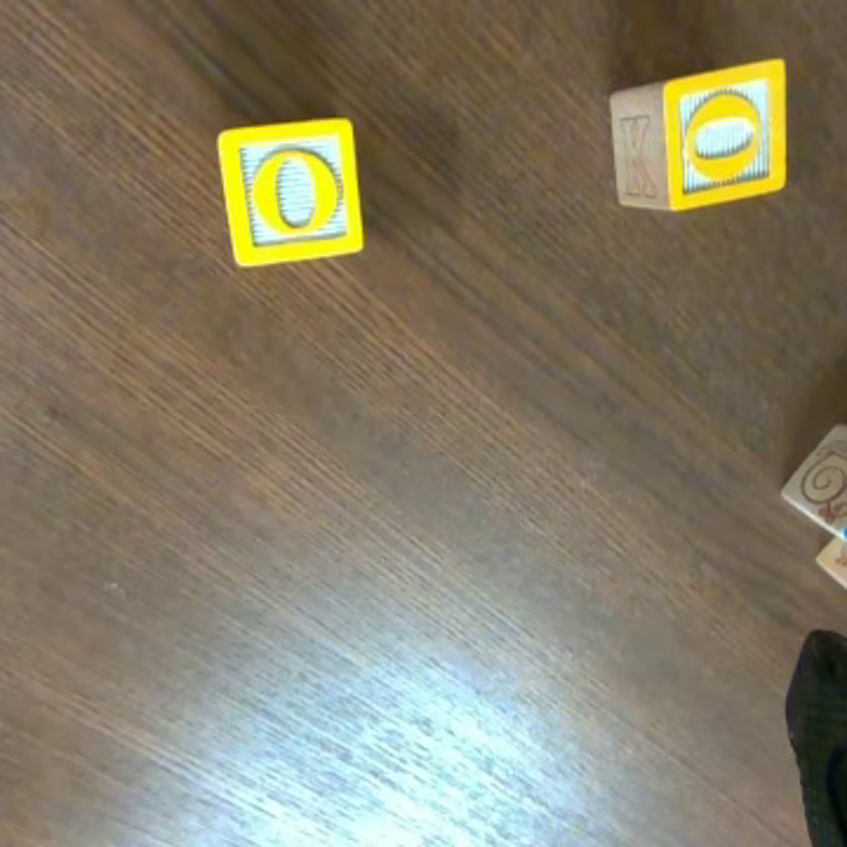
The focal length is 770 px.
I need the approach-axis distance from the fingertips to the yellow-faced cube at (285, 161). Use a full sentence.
The forward offset of the yellow-faced cube at (285, 161) from the gripper's fingertips along the gripper's axis is 111 millimetres.
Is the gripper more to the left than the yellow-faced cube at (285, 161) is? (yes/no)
no
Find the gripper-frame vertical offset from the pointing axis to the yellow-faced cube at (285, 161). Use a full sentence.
The gripper's vertical error to the yellow-faced cube at (285, 161), expressed in its own frame, is 50 millimetres up.
